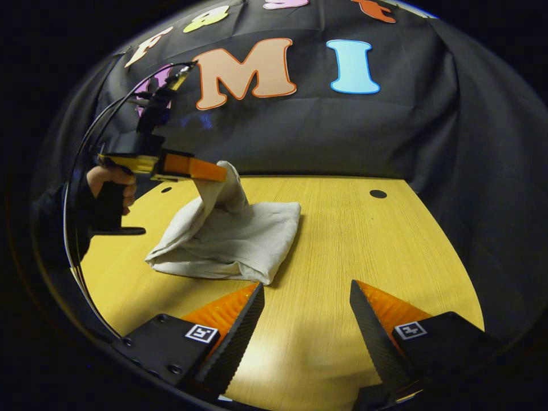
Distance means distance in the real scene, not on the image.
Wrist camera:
Could you work out the distance between point (x=258, y=156) and point (x=367, y=96)?
approximately 40.8 centimetres
Could you tell me how far apart point (x=442, y=154) and point (x=196, y=103) really are?
approximately 84.9 centimetres
How much distance separates the camera from point (x=196, y=103)?
approximately 50.9 centimetres
From where this photo was taken, how far away is point (x=310, y=131)?
approximately 50.5 centimetres
Can you tell me whether point (x=411, y=98) or point (x=442, y=154) is closer to the camera?
point (x=411, y=98)
does the camera sit more than 20 centimetres from point (x=202, y=320)
Answer yes or no.
no
Estimate the distance between the camera and point (x=258, y=156).
approximately 59.8 centimetres
